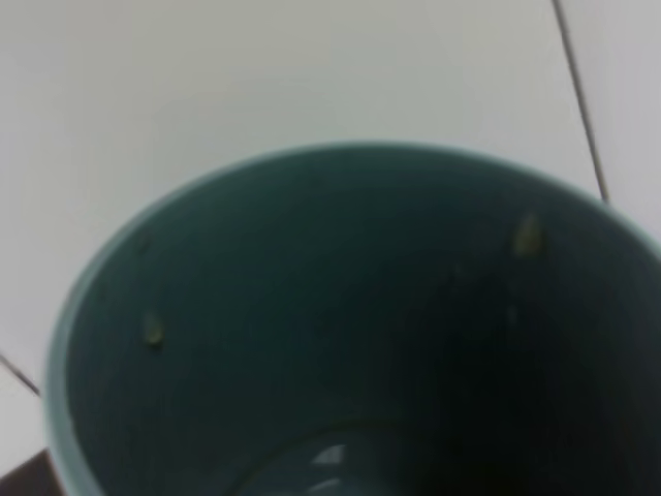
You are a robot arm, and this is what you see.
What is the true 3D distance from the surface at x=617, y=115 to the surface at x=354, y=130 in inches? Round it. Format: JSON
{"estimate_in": 6}
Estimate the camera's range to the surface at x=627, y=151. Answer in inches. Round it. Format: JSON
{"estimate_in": 14}
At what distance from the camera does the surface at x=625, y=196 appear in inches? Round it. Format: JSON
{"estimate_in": 15}
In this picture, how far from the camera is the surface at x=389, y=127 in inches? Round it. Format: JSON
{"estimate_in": 13}
